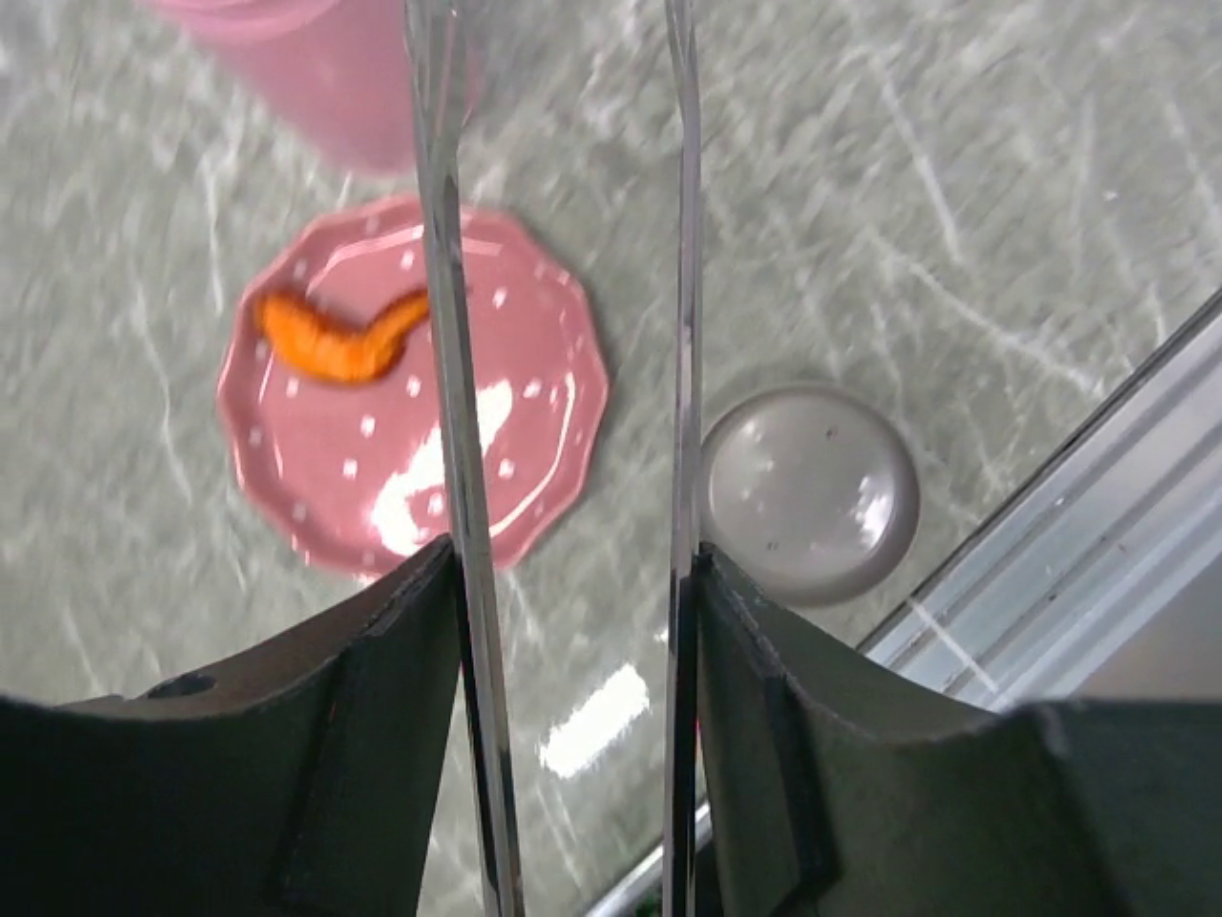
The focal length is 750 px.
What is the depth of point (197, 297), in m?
0.40
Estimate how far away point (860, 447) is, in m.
0.38
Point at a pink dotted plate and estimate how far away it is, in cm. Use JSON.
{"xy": [411, 461], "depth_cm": 38.7}
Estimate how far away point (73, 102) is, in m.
0.40
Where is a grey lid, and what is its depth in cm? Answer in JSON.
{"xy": [806, 490], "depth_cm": 38.3}
